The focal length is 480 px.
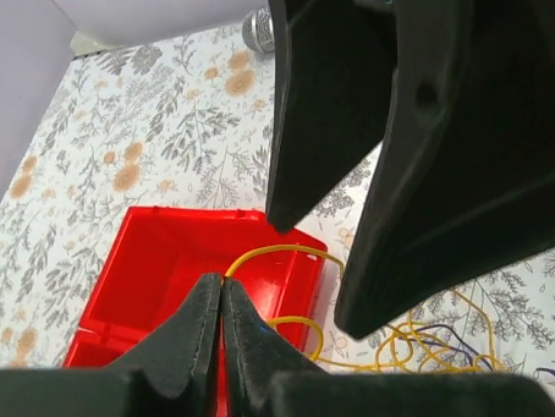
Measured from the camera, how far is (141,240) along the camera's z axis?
0.438 metres

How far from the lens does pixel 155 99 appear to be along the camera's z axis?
0.639 m

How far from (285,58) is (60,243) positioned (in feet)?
1.589

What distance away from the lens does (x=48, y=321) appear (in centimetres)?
51.0

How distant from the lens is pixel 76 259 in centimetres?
54.1

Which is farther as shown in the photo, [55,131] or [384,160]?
[55,131]

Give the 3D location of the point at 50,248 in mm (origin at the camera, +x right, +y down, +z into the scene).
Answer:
(-282, 50, 569)

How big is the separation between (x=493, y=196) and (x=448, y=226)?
0.013 meters

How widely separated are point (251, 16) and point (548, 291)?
0.412 m

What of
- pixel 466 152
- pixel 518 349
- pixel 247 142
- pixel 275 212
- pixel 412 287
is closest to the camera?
pixel 466 152

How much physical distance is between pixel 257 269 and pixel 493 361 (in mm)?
202

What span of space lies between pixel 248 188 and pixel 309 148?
30.8cm

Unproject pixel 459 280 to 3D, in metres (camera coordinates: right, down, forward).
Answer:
(0.052, 0.021, 0.144)

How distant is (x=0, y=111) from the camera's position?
2.235ft

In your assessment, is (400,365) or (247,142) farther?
(247,142)

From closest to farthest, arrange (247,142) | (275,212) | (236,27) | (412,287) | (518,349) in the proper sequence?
(412,287), (275,212), (518,349), (247,142), (236,27)

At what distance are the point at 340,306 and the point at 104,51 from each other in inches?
29.20

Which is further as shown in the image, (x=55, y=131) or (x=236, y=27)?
(x=55, y=131)

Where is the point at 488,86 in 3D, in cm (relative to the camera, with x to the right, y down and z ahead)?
(4.6, -2.7, 11.1)

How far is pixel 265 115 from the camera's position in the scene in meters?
0.543

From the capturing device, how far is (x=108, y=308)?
15.89 inches

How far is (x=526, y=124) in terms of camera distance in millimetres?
119

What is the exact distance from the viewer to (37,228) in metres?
0.599
